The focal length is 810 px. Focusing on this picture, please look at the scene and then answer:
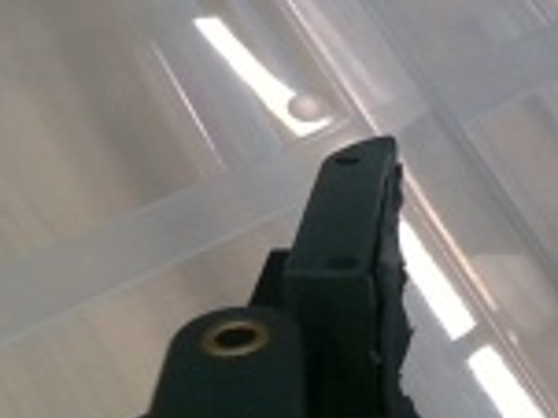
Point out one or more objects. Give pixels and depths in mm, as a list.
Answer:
- hinge ridge [530, 146]: 308 mm

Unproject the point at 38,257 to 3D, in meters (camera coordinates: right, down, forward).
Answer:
(-0.078, 0.015, 0.292)

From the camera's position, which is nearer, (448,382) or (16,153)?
(448,382)

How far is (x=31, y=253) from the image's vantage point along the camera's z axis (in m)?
0.293

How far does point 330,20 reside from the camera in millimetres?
337

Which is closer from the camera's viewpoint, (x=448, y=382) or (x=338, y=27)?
(x=448, y=382)

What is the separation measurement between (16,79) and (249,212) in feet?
0.340

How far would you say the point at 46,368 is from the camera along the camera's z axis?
277 mm

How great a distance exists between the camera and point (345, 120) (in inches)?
12.35

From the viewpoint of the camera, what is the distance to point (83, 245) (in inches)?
11.53

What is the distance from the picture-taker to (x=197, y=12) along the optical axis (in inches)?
13.27

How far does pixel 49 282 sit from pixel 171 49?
101 mm

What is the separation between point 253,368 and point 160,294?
0.225m

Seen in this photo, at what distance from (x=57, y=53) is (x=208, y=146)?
7.2 centimetres

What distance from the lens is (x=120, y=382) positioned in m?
0.275

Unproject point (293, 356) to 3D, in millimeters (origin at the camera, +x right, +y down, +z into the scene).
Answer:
(1, 11, 65)

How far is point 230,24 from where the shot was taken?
0.335 meters
